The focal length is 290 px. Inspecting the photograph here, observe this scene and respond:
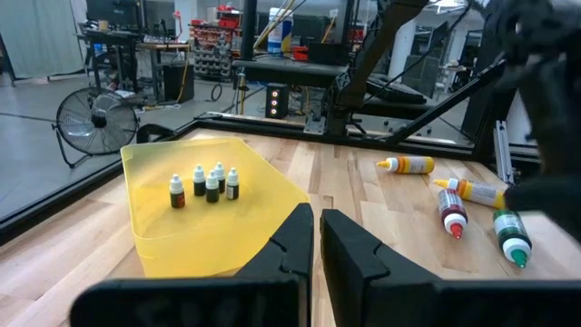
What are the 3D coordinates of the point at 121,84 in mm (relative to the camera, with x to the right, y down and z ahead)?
(-2226, -1067, 3778)

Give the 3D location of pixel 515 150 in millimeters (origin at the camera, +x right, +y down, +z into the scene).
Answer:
(709, -51, 928)

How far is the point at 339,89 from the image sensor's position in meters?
0.75

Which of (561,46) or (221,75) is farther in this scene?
(221,75)

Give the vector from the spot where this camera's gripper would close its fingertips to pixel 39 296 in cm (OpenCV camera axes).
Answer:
(-29.0, 12.5, 21.2)

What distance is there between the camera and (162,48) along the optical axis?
12.548 ft

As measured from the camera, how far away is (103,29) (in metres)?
3.59

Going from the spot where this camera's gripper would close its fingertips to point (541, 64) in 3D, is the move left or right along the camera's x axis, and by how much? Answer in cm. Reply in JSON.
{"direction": "right", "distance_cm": 22.7}

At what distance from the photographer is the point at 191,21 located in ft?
14.78

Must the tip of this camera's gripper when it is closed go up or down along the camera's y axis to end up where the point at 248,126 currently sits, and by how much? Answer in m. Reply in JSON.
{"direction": "up", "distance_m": 0.148}

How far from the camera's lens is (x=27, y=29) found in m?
3.89

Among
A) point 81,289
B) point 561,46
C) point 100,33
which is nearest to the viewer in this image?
point 561,46

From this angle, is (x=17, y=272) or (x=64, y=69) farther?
(x=64, y=69)

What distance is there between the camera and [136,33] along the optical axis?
3.70 metres

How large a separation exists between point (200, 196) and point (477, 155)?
0.79m

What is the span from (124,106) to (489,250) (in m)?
2.82

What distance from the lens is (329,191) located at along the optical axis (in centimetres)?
61.0

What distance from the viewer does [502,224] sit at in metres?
0.47

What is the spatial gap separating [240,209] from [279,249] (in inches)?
18.20

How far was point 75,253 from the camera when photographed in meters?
0.39

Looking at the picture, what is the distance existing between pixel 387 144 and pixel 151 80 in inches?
159.16

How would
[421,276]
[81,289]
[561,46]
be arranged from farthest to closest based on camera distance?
[81,289] → [561,46] → [421,276]

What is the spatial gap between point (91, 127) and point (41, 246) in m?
2.53

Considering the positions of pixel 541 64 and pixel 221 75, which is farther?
pixel 221 75

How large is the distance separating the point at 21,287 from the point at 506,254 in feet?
2.09

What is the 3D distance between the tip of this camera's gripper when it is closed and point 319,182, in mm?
535

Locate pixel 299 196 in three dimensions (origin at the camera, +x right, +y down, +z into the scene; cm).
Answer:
(0.8, 3.9, 38.1)
